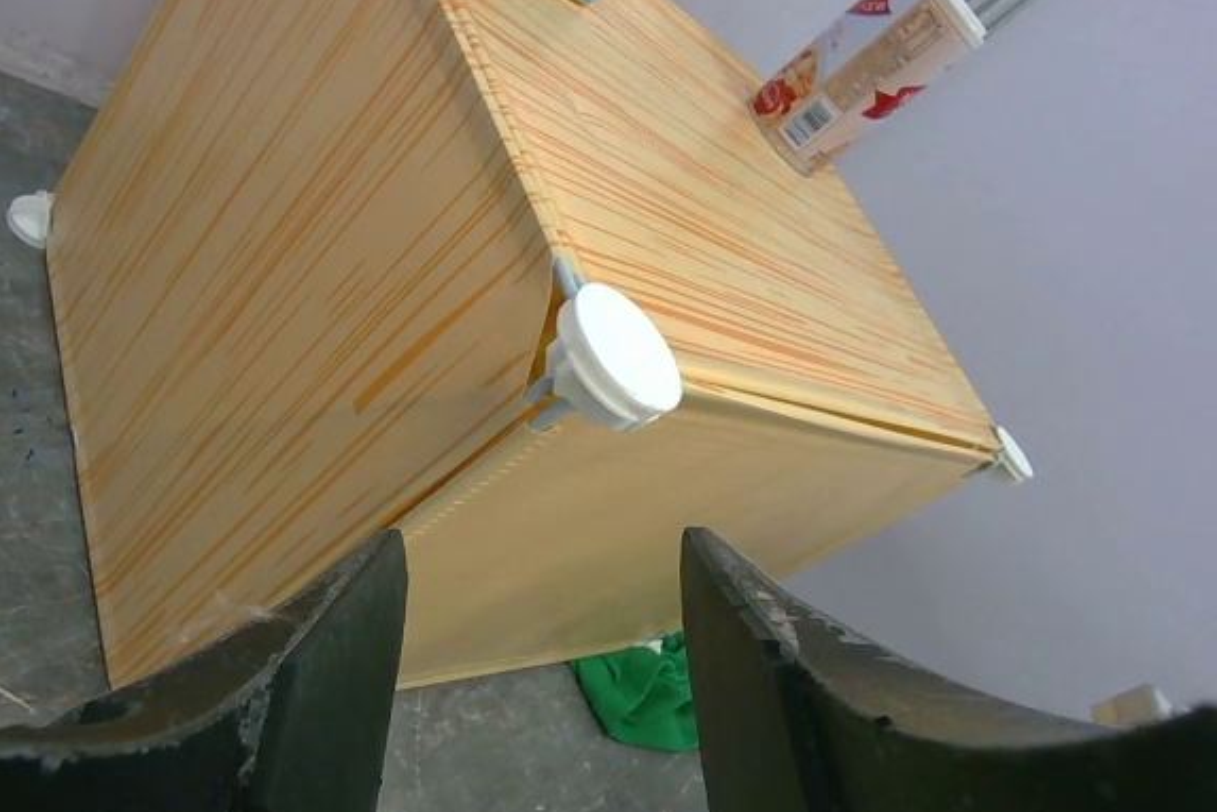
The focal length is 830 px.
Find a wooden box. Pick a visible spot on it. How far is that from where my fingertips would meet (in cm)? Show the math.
Where the fingertips would meet: pixel (539, 541), depth ~ 14.9 cm
Wooden box: pixel (349, 149), depth ~ 27.3 cm
Ahead = object depth - fingertip depth = 27.3 - 14.9 = 12.4 cm
Right of the fingertips ~ -6.5 cm
Down from the fingertips ~ -11.3 cm
Distance = sqrt(ahead**2 + right**2 + down**2) = sqrt(12.4**2 + (-6.5)**2 + (-11.3)**2) = 18.0 cm
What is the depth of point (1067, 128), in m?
0.788
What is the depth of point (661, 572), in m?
0.444
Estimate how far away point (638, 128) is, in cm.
32.6
